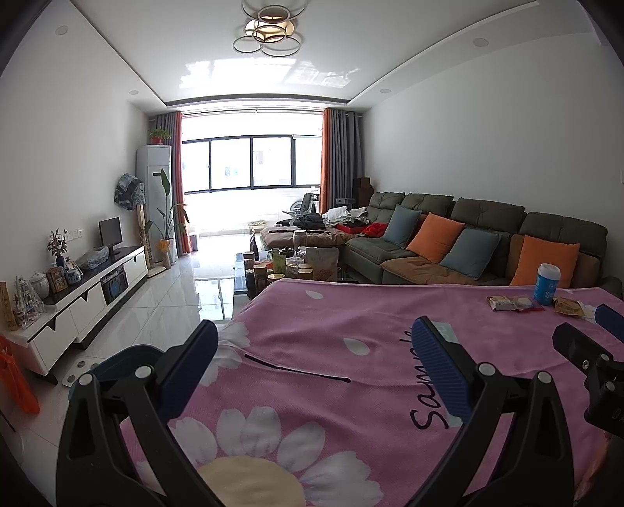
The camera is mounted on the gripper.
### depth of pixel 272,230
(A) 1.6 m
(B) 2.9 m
B

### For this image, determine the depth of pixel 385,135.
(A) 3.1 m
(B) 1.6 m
A

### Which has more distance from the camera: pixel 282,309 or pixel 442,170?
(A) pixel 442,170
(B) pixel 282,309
A

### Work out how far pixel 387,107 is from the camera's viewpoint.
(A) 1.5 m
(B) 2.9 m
B

